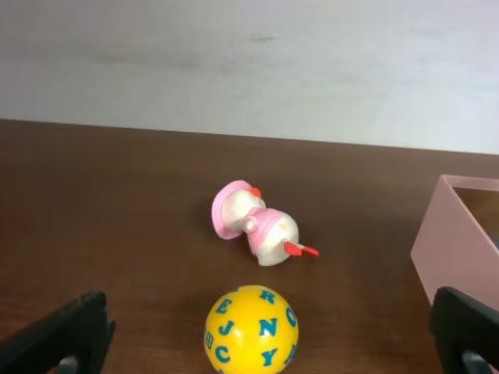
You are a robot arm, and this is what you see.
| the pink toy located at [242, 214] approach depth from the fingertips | 0.231 m |
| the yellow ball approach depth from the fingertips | 0.087 m |
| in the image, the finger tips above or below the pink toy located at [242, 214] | below |
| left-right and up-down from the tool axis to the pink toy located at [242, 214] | 0.033 m to the left, 0.106 m down |
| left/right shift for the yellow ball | 0.015 m to the left |
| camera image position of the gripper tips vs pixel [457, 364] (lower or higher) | higher |
